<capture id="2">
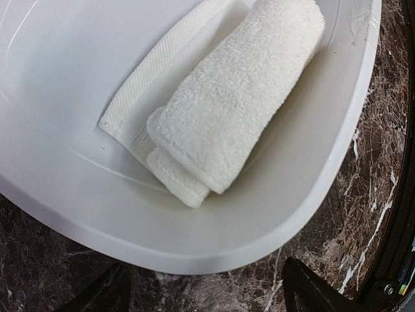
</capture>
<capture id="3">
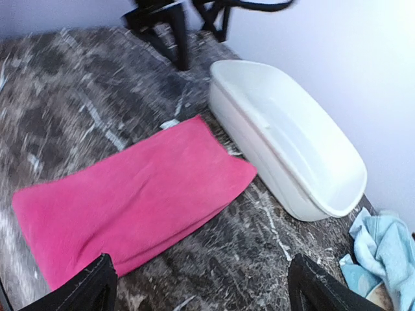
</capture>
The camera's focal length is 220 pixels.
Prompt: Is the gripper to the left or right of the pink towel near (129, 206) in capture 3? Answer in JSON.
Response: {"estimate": "right"}

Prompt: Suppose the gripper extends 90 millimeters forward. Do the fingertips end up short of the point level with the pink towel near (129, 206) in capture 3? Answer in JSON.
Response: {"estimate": true}

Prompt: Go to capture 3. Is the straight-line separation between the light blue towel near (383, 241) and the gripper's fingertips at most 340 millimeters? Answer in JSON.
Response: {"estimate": false}

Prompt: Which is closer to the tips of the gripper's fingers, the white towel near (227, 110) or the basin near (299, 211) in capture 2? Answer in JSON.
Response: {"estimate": "basin"}

